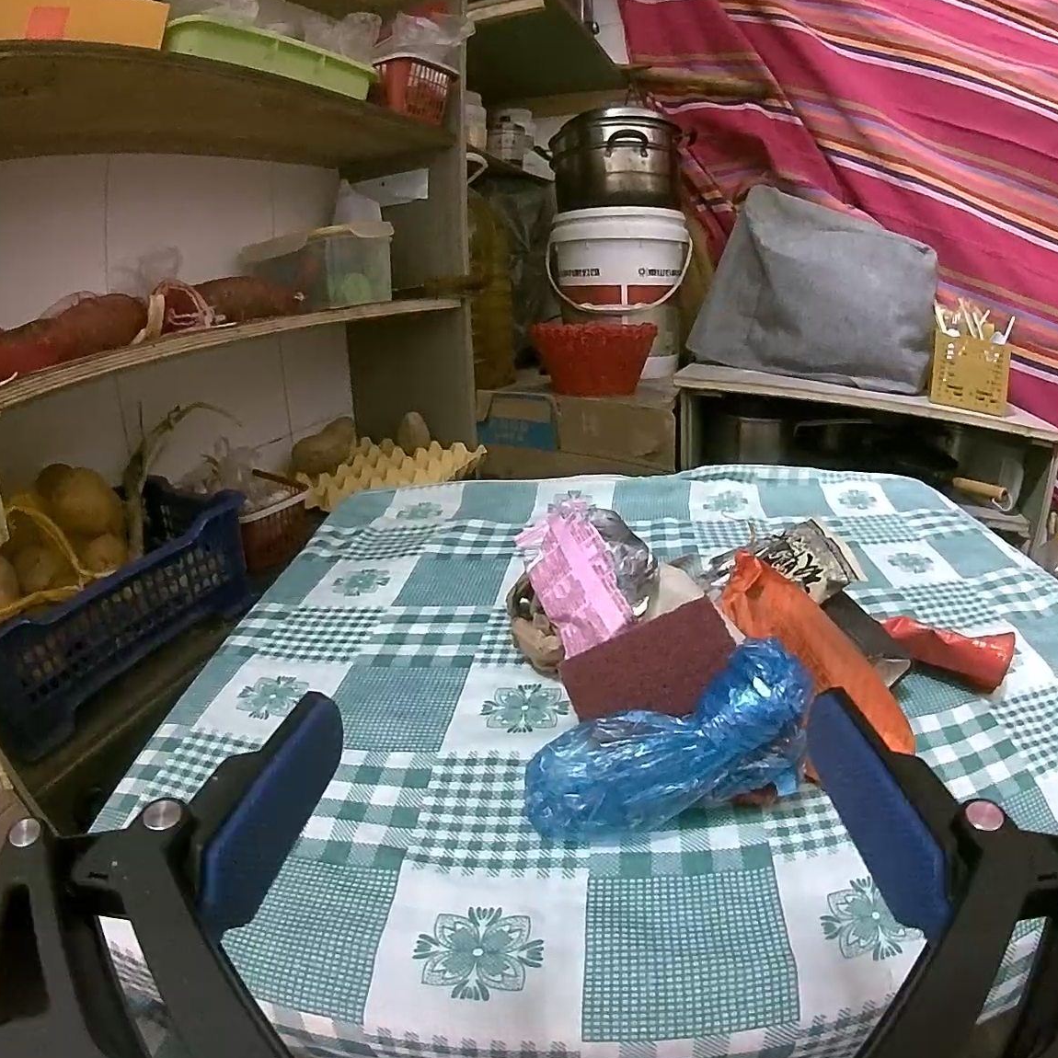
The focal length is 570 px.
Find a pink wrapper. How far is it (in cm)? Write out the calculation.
Position in the image: (577, 588)
Opposite edges: (535, 595), (611, 558)
Size in pixels = √((611 - 535)² + (595 - 558)²) = 85 px
Real size ≈ 5.1 cm
Depth = focal length · real size / size in pixels = 570 · 5.1 / 85 = 34.2 cm
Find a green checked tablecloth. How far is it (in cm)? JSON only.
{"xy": [480, 873], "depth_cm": 20.8}
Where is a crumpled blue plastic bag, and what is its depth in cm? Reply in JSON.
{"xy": [664, 753], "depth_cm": 21.3}
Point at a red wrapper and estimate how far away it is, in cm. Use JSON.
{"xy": [954, 654], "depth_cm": 27.4}
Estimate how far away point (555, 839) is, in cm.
22.6
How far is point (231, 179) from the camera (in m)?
0.619
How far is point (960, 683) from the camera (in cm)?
29.1
